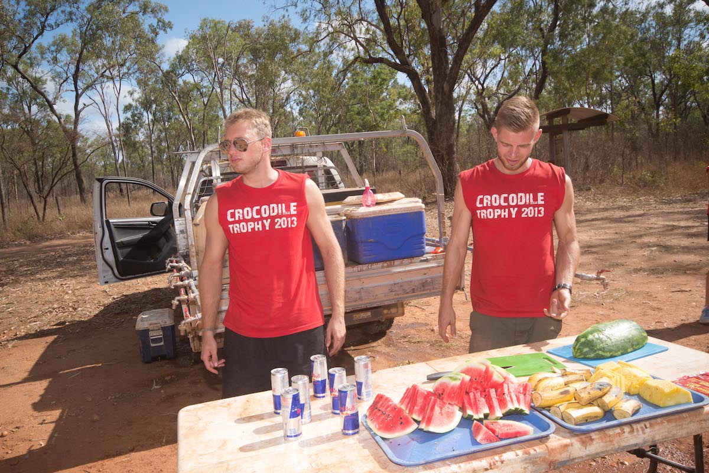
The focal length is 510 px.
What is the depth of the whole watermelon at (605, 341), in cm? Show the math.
Endpoints: (572, 348), (646, 333)
Actual size: about 37.4 cm
Apparent size = sqrt((646 - 572)^2 + (348 - 333)^2) = 76 px
Depth = focal length * actual size / apparent size = 510 * 37.4 / 76 = 251.0 cm
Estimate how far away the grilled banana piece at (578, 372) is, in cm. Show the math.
Endpoints: (561, 374), (592, 374)
Actual size: about 12.8 cm
Apparent size = 592 - 561 = 31 px
Depth = focal length * actual size / apparent size = 510 * 12.8 / 31 = 210.6 cm
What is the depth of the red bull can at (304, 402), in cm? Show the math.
Endpoints: (298, 375), (307, 423)
Actual size: about 18.5 cm
Apparent size = sqrt((307 - 298)^2 + (423 - 375)^2) = 49 px
Depth = focal length * actual size / apparent size = 510 * 18.5 / 49 = 192.6 cm
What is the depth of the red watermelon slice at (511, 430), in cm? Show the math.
Endpoints: (487, 429), (533, 429)
Actual size: about 16.2 cm
Apparent size = 533 - 487 = 46 px
Depth = focal length * actual size / apparent size = 510 * 16.2 / 46 = 179.6 cm
